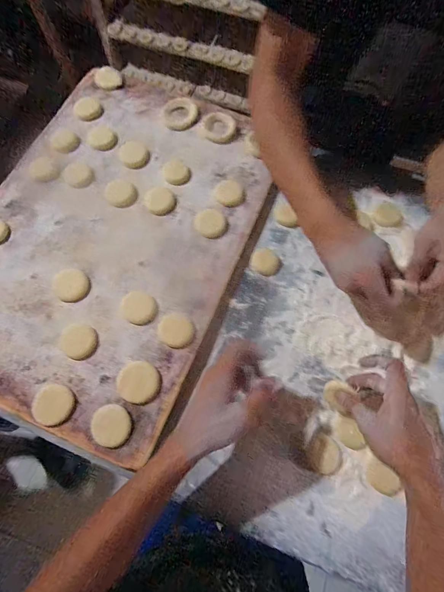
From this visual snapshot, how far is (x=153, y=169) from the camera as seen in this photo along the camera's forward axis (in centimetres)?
51.0

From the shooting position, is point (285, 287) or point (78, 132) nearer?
point (285, 287)

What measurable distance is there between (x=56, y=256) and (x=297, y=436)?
1.493ft

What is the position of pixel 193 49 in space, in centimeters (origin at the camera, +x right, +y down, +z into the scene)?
(-13.0, -112.8, 130.6)

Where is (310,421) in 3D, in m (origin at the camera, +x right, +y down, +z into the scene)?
(0.126, 0.177, 0.404)

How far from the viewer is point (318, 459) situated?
38.6 centimetres

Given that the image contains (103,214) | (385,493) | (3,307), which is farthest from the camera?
(103,214)

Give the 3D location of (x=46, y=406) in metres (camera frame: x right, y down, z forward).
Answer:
(-0.233, 0.146, 0.379)

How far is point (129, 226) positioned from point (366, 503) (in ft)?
1.734

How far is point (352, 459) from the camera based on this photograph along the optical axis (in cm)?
38.6

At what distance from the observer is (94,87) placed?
1.857ft

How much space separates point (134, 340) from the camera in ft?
1.368

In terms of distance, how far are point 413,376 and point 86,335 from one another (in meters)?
0.490

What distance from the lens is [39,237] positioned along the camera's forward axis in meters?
0.466

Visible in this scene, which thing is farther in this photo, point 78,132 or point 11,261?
point 78,132

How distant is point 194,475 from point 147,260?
1.037ft

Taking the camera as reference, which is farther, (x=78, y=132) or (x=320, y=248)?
(x=78, y=132)

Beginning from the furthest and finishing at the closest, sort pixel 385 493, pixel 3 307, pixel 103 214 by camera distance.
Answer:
pixel 103 214 → pixel 3 307 → pixel 385 493

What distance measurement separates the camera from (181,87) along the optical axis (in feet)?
5.065

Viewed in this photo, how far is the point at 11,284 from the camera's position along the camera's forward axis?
44.3 centimetres

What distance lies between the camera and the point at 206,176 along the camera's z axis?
0.511 m

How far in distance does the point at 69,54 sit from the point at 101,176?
5.066 ft

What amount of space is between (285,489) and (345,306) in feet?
0.905
